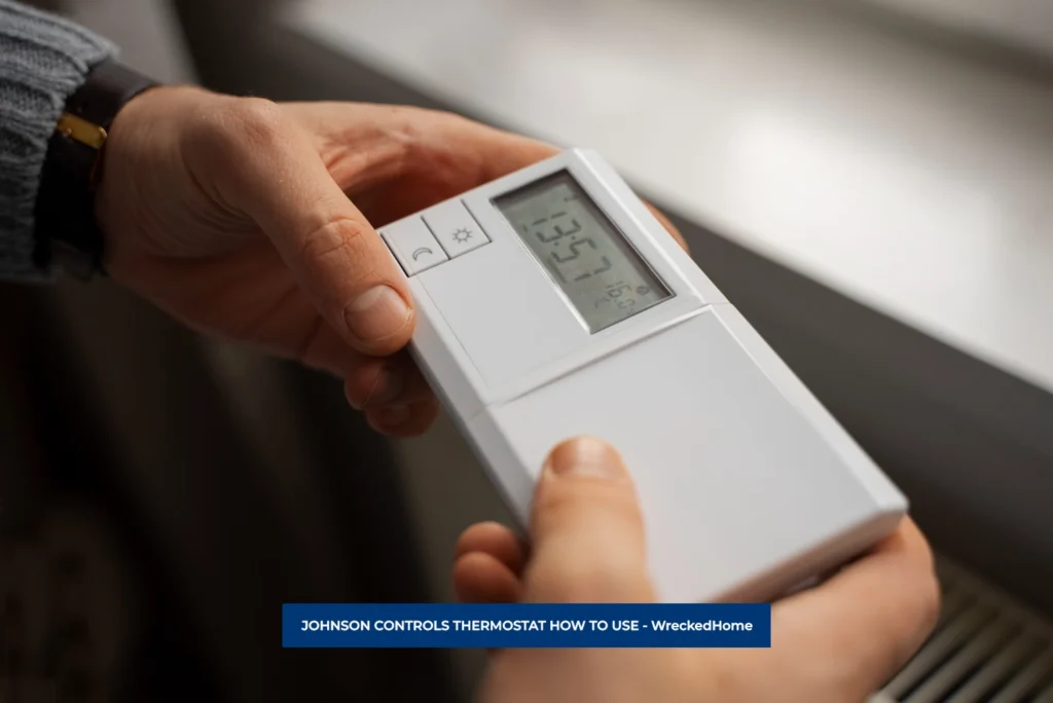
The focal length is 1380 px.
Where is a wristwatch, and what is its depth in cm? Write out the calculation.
Location: (80, 171)
Opposite edges: (52, 265), (110, 59)
Size in pixels = sqrt((110 - 52)^2 + (265 - 59)^2) = 214 px
True size: about 6.5 cm
Depth = focal length * true size / size in pixels = 1380 * 6.5 / 214 = 41.9 cm
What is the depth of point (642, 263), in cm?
34.8
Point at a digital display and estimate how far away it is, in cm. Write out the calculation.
Location: (582, 251)
Opposite edges: (523, 187), (638, 311)
Size in pixels = sqrt((638 - 523)^2 + (311 - 187)^2) = 169 px
True size: about 4.3 cm
Depth = focal length * true size / size in pixels = 1380 * 4.3 / 169 = 35.1 cm
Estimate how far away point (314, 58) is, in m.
0.499
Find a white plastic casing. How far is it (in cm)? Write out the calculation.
Location: (643, 398)
Opposite edges: (398, 221), (858, 554)
Size in pixels = sqrt((858 - 398)^2 + (554 - 221)^2) = 568 px
True size: about 13.0 cm
Depth = focal length * true size / size in pixels = 1380 * 13.0 / 568 = 31.6 cm
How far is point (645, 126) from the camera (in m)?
0.443
